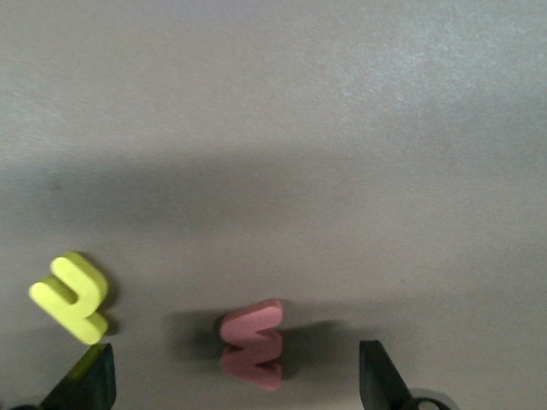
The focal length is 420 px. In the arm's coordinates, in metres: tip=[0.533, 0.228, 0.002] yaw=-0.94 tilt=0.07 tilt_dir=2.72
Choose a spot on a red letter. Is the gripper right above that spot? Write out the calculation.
Red letter: at (253, 341)
Going straight down, the gripper lands at: (237, 348)
Offset right in the image ~ 0.007 m
Offset up in the image ~ 0.002 m
Image right, in the arm's axes = (cos(yaw), sin(yaw)) = (cos(-0.94), sin(-0.94)) = (0.590, -0.808)
Image up, in the arm's axes = (-sin(yaw), cos(yaw)) = (0.808, 0.590)
Move = offset right * image right + offset up * image up = 0.007 * (0.590, -0.808) + 0.002 * (0.808, 0.590) = (0.006, -0.004) m
Goal = tip + move = (0.533, 0.228) + (0.006, -0.004) = (0.539, 0.224) m
Distance to move = sqrt(0.006**2 + (-0.004)**2) = 0.007 m
Lined up (within 0.02 m)? 0.007 < 0.02, so yes
